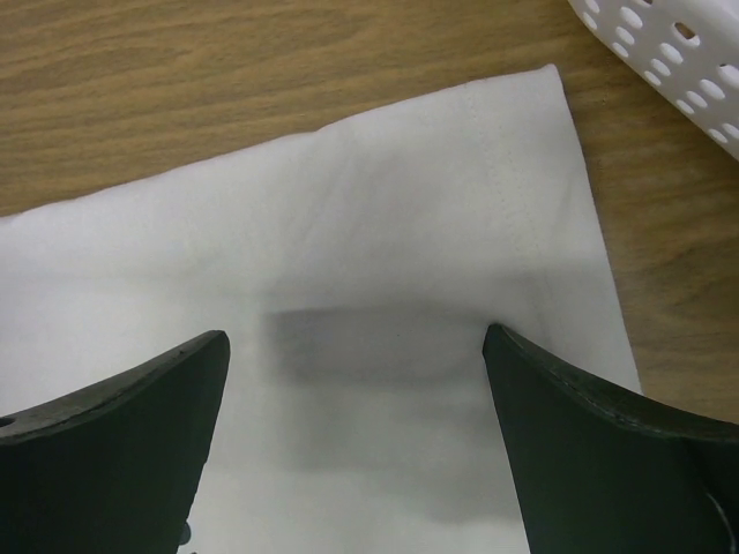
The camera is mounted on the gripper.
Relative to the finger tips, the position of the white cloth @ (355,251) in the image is higher.
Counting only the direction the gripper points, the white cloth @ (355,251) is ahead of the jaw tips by 0.028 metres.
